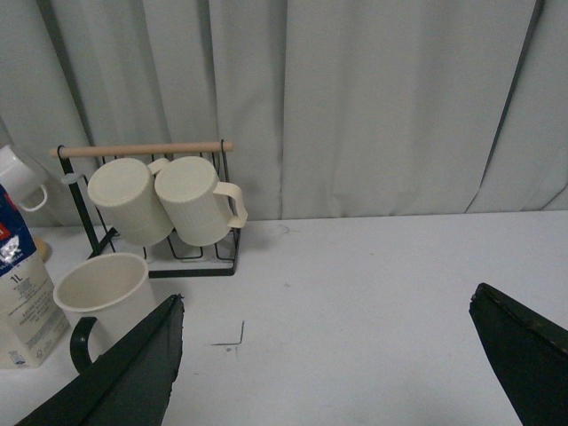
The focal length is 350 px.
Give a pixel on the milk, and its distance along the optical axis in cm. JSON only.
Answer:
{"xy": [20, 283], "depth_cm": 35.7}

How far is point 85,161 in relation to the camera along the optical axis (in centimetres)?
50.6

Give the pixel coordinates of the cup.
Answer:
[105,298]

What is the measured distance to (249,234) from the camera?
1.969ft

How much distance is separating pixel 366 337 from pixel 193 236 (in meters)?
0.247

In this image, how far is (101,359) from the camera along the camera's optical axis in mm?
73

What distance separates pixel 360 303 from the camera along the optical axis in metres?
0.456

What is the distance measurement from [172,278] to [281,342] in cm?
19.5

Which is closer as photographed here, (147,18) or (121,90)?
(147,18)

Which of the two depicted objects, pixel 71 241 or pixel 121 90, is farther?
pixel 71 241

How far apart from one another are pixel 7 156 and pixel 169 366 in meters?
0.522

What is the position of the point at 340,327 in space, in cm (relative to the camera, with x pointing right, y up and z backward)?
(6.7, -13.2, -42.3)

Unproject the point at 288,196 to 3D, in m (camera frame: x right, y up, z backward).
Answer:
(0.008, 0.035, -0.601)

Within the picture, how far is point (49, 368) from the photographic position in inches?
15.05

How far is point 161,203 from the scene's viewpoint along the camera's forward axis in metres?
0.420

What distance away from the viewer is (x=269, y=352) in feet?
1.293

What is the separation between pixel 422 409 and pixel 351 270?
21.1 centimetres

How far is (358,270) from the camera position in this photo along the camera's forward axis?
1.687 ft

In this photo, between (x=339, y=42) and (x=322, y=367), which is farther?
(x=339, y=42)
